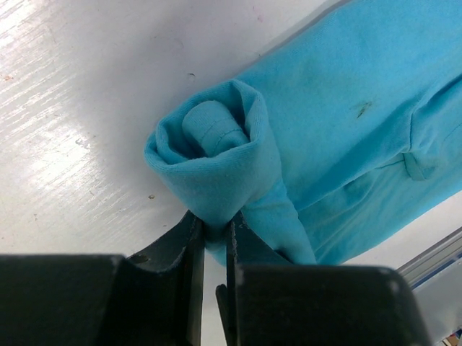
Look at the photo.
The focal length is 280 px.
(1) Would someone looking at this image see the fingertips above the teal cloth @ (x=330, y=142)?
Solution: No.
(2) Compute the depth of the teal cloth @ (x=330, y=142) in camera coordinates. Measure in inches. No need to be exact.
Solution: 6 inches.
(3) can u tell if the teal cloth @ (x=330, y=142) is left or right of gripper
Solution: Right.
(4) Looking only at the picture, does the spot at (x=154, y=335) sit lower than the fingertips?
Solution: Yes.
